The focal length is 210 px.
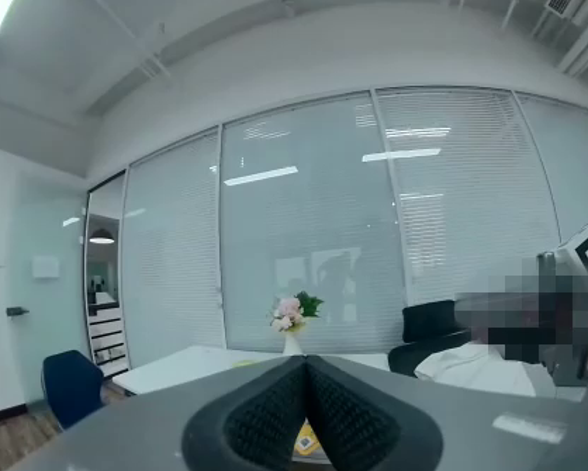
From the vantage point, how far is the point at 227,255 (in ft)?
4.267

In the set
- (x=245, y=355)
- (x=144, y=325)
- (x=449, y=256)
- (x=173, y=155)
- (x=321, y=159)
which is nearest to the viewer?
(x=449, y=256)

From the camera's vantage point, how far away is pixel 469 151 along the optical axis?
100.1 cm

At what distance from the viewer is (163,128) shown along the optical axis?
168.4cm

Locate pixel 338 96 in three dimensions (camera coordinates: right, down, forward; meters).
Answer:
(0.284, -0.952, 1.289)

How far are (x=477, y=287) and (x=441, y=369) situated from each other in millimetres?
576

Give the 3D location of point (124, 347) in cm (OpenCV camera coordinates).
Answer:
(-149.8, 94.3, 144.6)

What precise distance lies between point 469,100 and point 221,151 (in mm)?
1768

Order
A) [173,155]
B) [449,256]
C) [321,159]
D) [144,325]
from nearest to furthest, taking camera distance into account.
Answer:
[449,256] → [321,159] → [144,325] → [173,155]

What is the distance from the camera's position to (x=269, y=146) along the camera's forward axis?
4.456 ft

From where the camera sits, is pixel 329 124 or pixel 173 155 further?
pixel 173 155

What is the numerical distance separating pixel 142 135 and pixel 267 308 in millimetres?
2018

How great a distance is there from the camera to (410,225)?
103.7 centimetres

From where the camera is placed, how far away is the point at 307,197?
122.3cm

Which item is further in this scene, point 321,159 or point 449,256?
point 321,159

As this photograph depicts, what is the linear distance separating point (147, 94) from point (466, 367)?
11.027 feet

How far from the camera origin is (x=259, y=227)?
1273mm

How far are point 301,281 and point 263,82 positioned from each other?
1.512 metres

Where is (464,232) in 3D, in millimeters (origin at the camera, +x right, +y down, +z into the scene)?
(923, -29, 945)

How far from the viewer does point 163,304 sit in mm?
1383

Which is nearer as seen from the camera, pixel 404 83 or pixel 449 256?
pixel 449 256

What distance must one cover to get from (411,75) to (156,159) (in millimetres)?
2105

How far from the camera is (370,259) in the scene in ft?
3.497
